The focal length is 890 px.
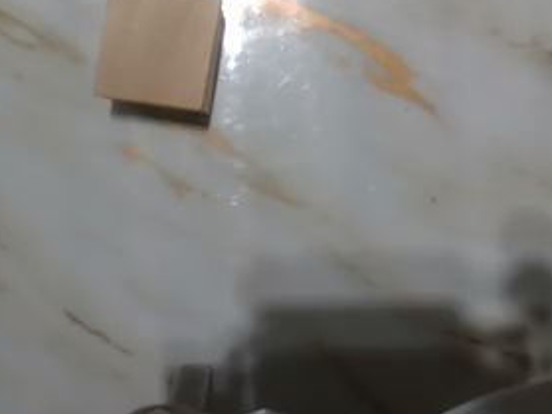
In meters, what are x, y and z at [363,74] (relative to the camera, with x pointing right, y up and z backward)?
(0.041, 0.063, -0.424)

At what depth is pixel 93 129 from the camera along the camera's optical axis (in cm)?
42.2

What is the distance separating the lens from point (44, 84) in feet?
1.38

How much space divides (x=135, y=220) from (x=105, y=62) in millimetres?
86

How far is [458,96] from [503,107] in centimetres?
2.2

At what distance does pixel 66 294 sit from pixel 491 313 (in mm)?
203

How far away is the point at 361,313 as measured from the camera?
433mm

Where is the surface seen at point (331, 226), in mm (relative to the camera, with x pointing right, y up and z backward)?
(26, -9, -429)

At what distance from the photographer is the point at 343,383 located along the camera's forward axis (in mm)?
434

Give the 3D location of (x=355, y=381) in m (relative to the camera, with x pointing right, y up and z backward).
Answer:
(0.038, -0.083, -0.434)

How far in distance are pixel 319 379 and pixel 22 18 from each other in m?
0.22

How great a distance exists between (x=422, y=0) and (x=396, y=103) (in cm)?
5.0

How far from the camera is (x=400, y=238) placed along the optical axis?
1.413 ft

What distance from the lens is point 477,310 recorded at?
43.4cm

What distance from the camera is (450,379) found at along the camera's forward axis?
1.430ft

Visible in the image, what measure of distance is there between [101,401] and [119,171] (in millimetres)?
110

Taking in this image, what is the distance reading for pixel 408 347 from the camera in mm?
434

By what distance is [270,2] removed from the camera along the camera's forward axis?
420 millimetres
